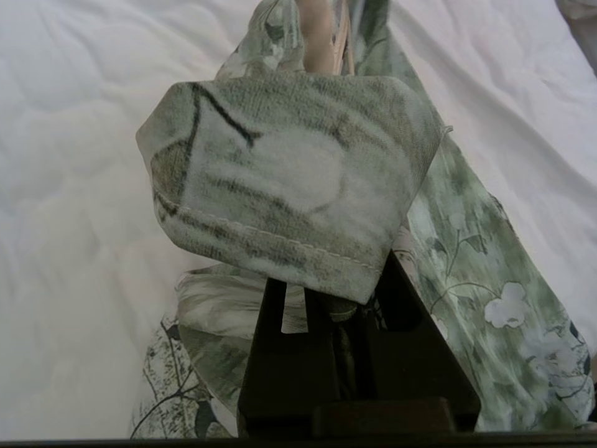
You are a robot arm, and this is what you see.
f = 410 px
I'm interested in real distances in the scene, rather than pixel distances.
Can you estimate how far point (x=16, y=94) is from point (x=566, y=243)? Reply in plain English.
Somewhere around 53.7 cm.
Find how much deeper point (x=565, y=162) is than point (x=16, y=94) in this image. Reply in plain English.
Point (x=565, y=162) is farther by 11.8 cm.
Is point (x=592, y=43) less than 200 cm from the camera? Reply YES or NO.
YES
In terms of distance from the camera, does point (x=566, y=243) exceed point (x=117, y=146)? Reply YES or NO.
YES
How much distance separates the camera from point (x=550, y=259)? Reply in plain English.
41.7 cm or so.
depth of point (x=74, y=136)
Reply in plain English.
Maybe 32.5 cm.
